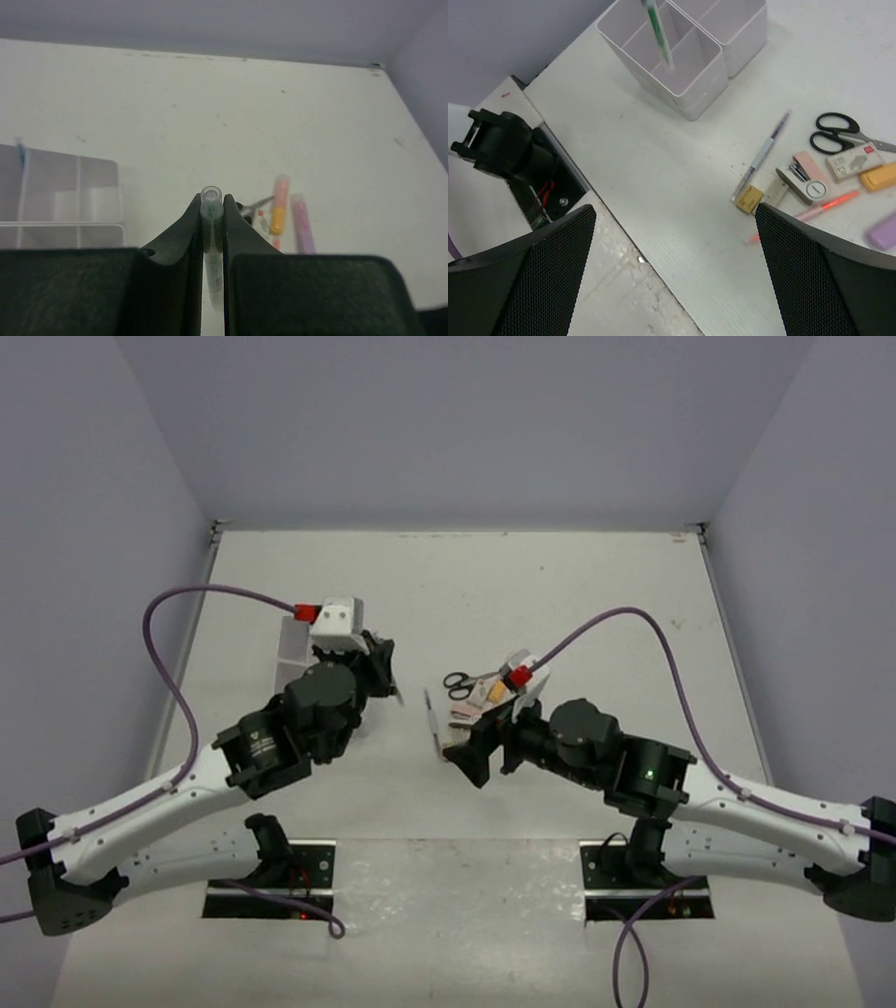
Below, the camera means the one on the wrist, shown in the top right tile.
Right now, the thin grey pen @ (763, 153) is 0.252 m from the gripper tips.
The approach depth from the fingertips to the lilac bar @ (884, 231) is about 0.053 m.
Only counting the approach direction, the tan eraser @ (750, 199) is forward of the fingertip plane by 0.115 m.
Along where the gripper points, the separation between its tips and the orange marker @ (878, 175) is 0.112 m.
